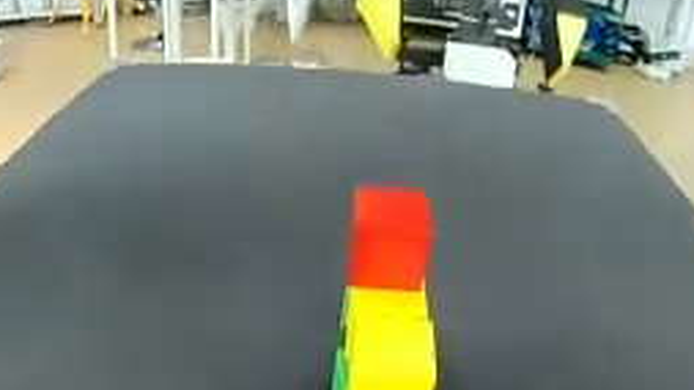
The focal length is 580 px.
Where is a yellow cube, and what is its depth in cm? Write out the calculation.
Position in the image: (390, 347)
Opposite edges: (347, 368), (434, 368)
Span in the image = 434 - 347 = 87 px
Physical span ≈ 3.1 cm
Depth = focal length · physical span / span in the image = 580 · 3.1 / 87 = 20.7 cm
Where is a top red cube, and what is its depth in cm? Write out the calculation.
Position in the image: (390, 223)
Opposite edges: (389, 286), (396, 191)
Span in the image = √((396 - 389)² + (286 - 191)²) = 95 px
Physical span ≈ 3.9 cm
Depth = focal length · physical span / span in the image = 580 · 3.9 / 95 = 23.8 cm
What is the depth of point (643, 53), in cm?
382.6
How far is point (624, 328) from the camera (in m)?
0.358
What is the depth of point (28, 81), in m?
2.784
